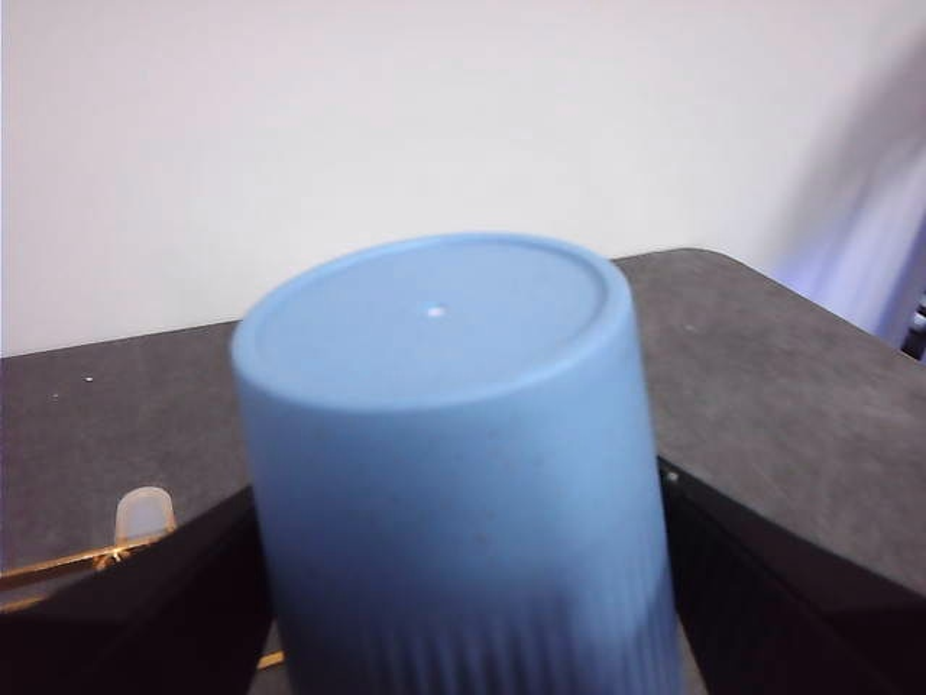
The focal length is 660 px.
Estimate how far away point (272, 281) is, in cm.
63.8
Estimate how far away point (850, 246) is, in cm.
98.3
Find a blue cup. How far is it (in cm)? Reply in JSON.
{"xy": [442, 390], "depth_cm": 7.6}
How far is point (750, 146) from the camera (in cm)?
79.9
